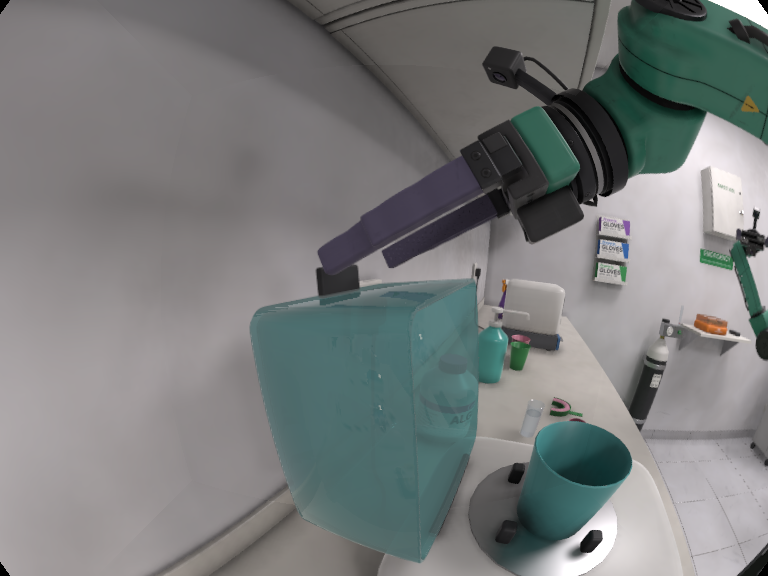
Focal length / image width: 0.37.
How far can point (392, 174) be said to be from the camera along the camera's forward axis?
1.471ft

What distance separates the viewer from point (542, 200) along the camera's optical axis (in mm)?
134

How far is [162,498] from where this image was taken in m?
0.143

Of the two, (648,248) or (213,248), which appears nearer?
(213,248)

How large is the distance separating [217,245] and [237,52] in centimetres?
17.2

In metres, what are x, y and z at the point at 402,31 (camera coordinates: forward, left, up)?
(0.239, -0.022, 0.303)

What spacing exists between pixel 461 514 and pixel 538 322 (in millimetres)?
985

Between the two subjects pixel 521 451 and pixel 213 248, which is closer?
pixel 213 248

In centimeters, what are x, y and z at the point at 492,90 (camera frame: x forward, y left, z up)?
(34.9, -17.0, 31.0)

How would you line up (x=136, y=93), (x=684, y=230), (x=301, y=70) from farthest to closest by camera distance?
(x=684, y=230), (x=301, y=70), (x=136, y=93)

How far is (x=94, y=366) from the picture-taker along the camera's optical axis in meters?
0.110

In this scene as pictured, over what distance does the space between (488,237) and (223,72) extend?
1834 millimetres

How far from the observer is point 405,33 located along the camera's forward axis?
0.243m

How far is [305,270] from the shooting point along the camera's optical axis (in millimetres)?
299

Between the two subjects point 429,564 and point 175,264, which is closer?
point 429,564

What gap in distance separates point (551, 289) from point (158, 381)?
1142 mm

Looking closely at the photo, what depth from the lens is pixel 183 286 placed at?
17.5 cm

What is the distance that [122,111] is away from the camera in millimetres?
101

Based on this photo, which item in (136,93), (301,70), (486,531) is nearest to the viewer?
(136,93)

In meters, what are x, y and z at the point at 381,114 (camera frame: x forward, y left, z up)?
(0.388, 0.004, 0.271)

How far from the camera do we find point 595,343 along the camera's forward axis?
61.32 inches

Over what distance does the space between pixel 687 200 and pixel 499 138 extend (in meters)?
2.363

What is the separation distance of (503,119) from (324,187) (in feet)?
1.263
